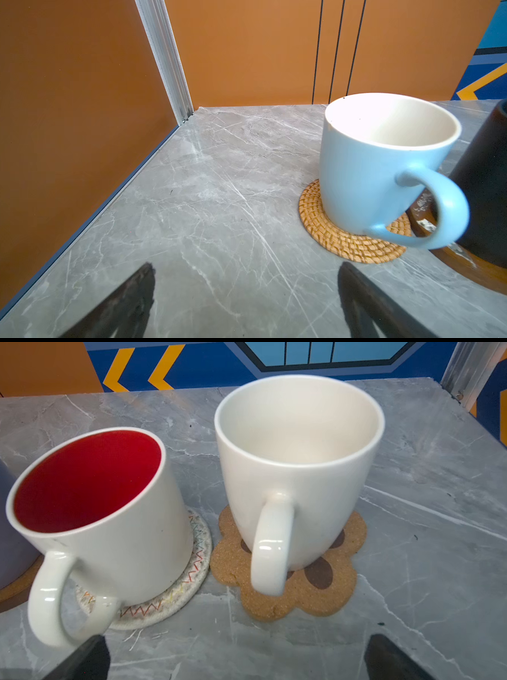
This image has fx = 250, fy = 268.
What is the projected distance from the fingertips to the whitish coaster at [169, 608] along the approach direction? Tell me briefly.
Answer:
About 6.2 cm.
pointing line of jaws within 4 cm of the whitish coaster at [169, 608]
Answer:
No.
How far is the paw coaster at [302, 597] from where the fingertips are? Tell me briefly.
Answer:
Looks like 8.8 cm.
